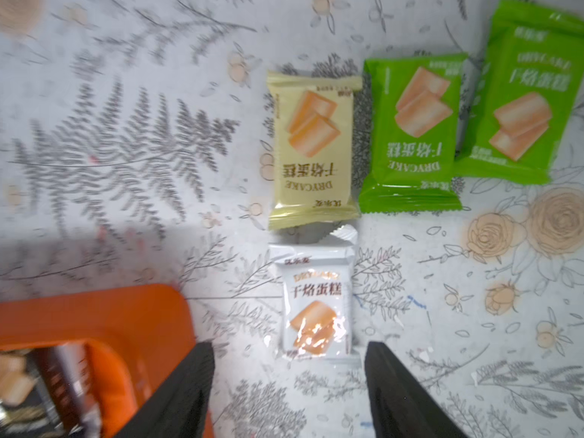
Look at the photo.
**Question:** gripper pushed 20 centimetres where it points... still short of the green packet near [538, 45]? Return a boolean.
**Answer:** false

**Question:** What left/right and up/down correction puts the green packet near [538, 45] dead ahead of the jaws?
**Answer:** Move the gripper 12.6 centimetres right and 10.1 centimetres up.

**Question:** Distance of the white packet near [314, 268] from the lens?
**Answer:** The depth is 15.2 centimetres.

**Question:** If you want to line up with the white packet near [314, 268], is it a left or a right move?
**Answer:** That's right.

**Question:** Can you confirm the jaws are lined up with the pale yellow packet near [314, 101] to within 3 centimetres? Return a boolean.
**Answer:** false

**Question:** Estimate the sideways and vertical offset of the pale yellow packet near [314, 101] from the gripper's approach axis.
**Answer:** To center the pale yellow packet near [314, 101] on the tool axis, the gripper moves 1.2 centimetres right and 7.5 centimetres up.

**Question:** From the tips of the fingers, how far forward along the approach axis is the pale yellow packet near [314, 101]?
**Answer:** Roughly 8.9 centimetres ahead of the tips.

